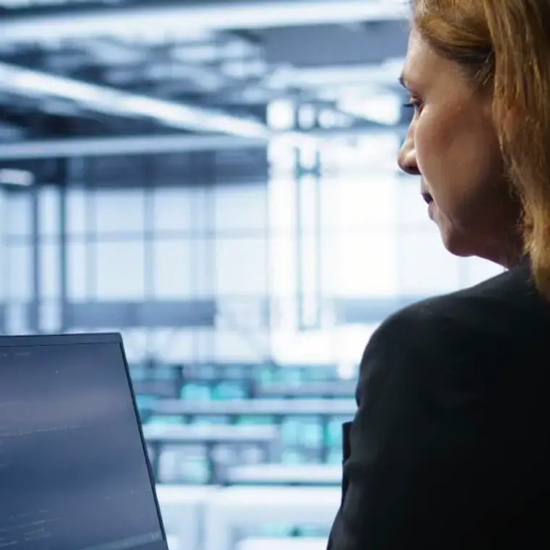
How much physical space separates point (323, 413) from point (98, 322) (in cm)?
758

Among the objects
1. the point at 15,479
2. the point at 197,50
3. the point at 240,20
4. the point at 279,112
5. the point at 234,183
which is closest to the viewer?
the point at 15,479

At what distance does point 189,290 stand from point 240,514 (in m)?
14.9

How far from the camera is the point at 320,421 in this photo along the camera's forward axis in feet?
27.5

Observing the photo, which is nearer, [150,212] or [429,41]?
[429,41]

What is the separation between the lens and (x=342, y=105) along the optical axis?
40.9 feet

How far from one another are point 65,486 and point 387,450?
23.3 inches

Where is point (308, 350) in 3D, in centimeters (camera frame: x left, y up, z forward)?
(-46, -104, 1617)

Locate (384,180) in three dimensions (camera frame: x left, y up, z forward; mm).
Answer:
(-1468, 1264, 15884)

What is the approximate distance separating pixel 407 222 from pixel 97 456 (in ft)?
48.7

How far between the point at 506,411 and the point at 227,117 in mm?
9184

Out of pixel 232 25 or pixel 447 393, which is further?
pixel 232 25

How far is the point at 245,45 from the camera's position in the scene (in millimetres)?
9527

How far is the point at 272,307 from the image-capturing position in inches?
642

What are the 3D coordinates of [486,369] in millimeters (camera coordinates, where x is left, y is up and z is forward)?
(-131, -58, 726)

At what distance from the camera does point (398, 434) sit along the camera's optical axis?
73 centimetres

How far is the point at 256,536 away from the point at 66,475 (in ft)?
3.58

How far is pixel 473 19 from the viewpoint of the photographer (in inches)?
34.1

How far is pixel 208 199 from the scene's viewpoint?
54.7 feet

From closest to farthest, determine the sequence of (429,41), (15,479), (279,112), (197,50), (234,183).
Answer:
(429,41) < (15,479) < (197,50) < (279,112) < (234,183)

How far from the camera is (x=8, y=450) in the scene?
1177mm

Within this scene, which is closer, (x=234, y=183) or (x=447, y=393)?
(x=447, y=393)

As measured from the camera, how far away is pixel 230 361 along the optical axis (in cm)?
1704
